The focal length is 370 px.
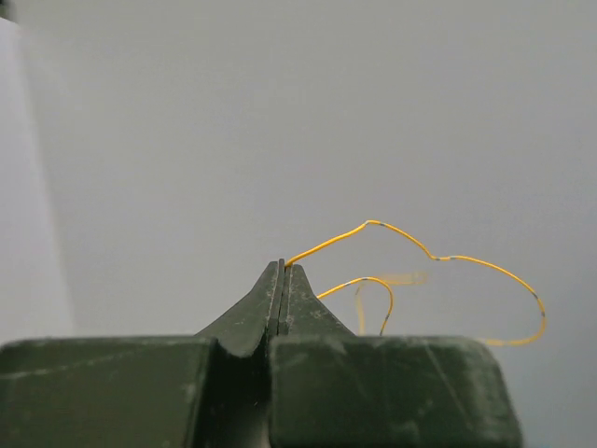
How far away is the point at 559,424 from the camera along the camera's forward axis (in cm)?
69.8

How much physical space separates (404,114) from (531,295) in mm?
377

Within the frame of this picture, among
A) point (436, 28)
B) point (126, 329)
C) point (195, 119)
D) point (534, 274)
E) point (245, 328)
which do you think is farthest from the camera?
point (126, 329)

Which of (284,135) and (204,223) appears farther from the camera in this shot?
(204,223)

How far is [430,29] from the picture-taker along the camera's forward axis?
44.4cm

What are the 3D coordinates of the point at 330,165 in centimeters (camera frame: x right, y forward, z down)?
(4.3, 52.7, -9.1)

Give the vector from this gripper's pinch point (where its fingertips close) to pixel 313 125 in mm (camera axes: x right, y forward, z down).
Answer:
(24, 355, -160)

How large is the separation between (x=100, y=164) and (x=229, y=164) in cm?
19.5

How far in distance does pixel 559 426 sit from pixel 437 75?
2.306 feet

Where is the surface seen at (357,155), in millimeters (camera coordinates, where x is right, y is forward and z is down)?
(81, 519, -105)

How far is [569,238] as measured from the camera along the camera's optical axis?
0.565 meters

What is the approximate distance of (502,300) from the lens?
608mm

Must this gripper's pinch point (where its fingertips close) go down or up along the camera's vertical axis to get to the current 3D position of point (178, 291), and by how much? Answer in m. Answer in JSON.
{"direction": "down", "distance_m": 0.087}

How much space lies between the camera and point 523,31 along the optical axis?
0.437 meters

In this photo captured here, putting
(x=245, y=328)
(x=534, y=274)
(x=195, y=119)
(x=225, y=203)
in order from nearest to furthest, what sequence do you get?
(x=245, y=328) < (x=195, y=119) < (x=225, y=203) < (x=534, y=274)

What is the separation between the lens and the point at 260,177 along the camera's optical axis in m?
0.537

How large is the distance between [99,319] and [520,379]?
76.0 cm

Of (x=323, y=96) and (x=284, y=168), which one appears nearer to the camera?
(x=323, y=96)

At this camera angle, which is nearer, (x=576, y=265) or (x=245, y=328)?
(x=245, y=328)

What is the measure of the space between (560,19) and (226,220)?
1.649 ft

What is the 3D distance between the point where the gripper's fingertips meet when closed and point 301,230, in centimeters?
41.5

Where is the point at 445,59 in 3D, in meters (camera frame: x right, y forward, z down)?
(0.182, 0.456, -0.214)

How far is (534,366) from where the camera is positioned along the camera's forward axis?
25.77 inches

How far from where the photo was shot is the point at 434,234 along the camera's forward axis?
56.4 centimetres

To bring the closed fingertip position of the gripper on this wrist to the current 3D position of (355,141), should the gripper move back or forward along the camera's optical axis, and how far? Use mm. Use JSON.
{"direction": "forward", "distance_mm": 362}

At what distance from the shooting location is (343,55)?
18.33 inches

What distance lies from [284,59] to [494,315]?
53.0 cm
